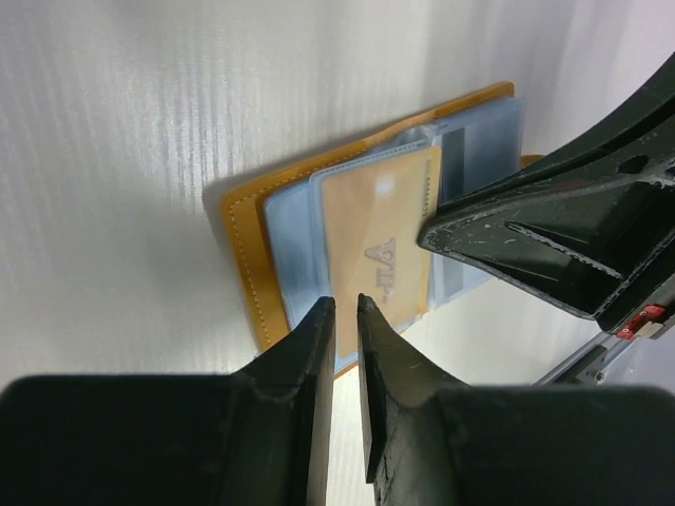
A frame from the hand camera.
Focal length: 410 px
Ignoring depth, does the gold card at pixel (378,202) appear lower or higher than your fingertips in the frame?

higher

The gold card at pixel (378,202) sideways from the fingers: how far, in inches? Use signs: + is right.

0.5

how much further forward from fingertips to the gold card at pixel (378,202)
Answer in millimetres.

36

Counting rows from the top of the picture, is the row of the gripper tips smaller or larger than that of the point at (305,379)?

smaller

